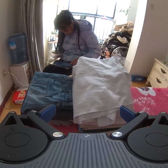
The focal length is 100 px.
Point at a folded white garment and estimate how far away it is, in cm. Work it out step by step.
Pixel: (100, 85)
Endpoints: (72, 93), (130, 91)
Size in the image = sqrt((130 - 72)^2 + (93 - 91)^2) = 58 px
Actual size: about 19.4 cm
Distance from the camera = focal length * actual size / size in the image = 100 * 19.4 / 58 = 33.4 cm
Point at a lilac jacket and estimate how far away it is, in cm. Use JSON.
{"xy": [76, 45], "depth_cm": 93.5}
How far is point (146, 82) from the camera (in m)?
1.648
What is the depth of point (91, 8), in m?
2.318
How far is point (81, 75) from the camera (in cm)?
36.0
